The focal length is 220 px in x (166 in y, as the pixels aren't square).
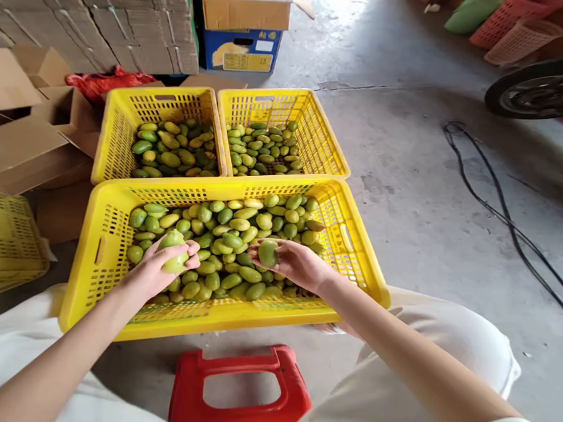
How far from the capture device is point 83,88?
2.391ft

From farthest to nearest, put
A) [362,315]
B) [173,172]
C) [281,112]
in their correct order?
1. [281,112]
2. [173,172]
3. [362,315]

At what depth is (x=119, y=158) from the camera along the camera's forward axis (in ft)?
2.06

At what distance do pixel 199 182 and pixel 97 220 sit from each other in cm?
26.6

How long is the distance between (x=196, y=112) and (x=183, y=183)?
48.0 cm

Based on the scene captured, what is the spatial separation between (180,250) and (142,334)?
24.4cm

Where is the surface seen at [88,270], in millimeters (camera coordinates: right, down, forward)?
(-407, 167, 417)

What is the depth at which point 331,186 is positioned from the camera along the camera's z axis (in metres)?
0.62

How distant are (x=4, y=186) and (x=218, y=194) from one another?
27.34 inches

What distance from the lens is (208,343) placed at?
0.66m

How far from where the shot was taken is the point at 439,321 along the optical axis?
353 millimetres

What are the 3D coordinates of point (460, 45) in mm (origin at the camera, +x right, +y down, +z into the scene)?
(1154, -1449, 1604)

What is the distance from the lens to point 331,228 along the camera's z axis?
664mm

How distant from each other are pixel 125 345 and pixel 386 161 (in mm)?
1288

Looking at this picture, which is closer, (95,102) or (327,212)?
(327,212)

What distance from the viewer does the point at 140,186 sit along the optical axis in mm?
501

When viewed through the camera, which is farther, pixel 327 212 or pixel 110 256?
pixel 327 212

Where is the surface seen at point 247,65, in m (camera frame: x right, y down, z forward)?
(-0.172, -0.995, 1.058)

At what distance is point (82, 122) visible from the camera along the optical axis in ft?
2.23

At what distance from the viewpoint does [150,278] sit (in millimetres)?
280

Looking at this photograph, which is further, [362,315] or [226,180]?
[226,180]

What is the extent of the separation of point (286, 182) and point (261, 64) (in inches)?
40.33

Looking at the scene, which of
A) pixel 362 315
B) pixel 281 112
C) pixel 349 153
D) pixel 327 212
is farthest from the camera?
pixel 349 153
